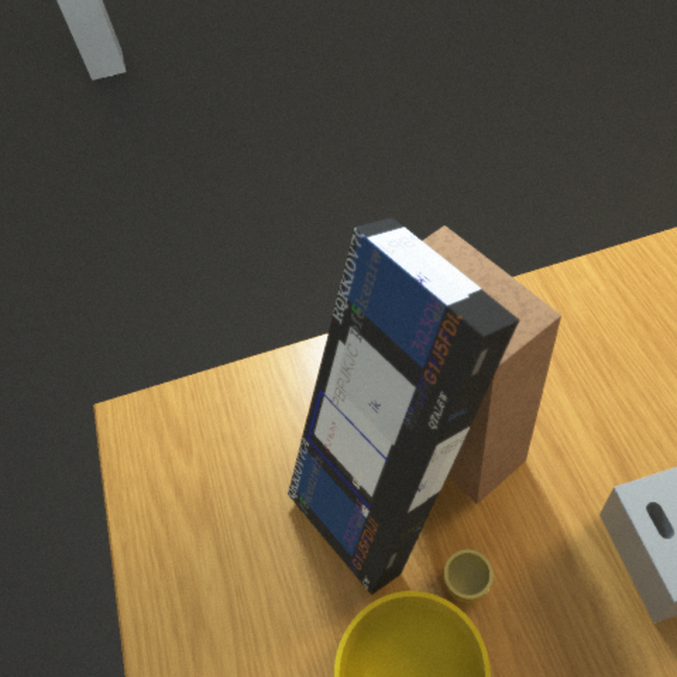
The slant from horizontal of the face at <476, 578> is 0°.
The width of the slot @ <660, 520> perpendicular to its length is 1.0 centimeters.
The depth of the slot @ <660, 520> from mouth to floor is 1.8 centimeters.
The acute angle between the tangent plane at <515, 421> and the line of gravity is 0°.
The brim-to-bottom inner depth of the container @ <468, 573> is 1.1 centimeters.
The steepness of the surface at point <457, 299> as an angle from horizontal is 22°.
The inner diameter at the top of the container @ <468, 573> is 2.7 centimeters.
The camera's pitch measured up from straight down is 36°.
